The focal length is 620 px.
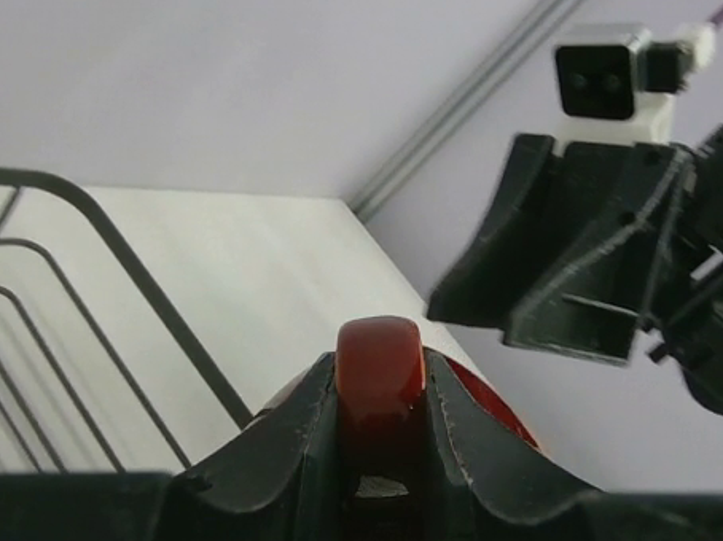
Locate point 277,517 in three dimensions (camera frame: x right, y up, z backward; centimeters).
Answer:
(-0.9, -2.8, -6.9)

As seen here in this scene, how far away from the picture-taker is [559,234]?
1.001 feet

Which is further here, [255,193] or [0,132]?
[255,193]

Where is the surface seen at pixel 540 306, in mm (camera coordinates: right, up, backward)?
(70, -14, -241)

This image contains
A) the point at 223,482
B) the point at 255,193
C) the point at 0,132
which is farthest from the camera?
the point at 255,193

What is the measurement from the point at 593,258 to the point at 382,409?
0.563 ft

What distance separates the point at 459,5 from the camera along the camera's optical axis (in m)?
0.63

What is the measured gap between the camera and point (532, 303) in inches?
9.38

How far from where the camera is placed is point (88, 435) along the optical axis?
0.34 metres

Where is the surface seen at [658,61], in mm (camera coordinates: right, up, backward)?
(139, 98, -289)

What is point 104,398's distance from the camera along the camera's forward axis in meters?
0.37

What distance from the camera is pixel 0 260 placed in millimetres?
386

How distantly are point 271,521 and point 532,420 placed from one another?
809 mm

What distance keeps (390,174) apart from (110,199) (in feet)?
1.46

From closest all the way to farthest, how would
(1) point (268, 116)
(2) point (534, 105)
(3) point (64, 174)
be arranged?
(3) point (64, 174)
(1) point (268, 116)
(2) point (534, 105)

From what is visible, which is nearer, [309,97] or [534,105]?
[309,97]

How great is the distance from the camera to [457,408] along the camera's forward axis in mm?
104

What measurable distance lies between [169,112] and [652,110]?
346mm

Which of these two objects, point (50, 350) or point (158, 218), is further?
point (158, 218)

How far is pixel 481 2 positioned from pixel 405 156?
244mm

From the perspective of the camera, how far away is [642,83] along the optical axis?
0.970ft

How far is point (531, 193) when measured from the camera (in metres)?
0.30

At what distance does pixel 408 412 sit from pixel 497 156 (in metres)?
0.74
